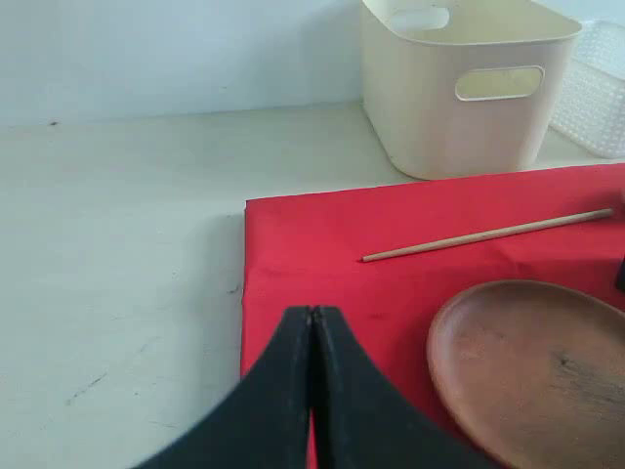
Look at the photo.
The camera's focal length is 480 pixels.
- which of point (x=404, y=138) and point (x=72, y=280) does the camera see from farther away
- That's point (x=404, y=138).
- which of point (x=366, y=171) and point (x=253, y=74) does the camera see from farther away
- That's point (x=253, y=74).
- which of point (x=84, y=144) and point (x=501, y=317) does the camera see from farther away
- That's point (x=84, y=144).
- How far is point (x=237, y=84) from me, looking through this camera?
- Point (x=237, y=84) sits about 25.0 inches away.
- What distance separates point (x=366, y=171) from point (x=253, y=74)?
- Best guess: 8.9 inches.
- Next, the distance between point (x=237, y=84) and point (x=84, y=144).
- It's about 8.0 inches.
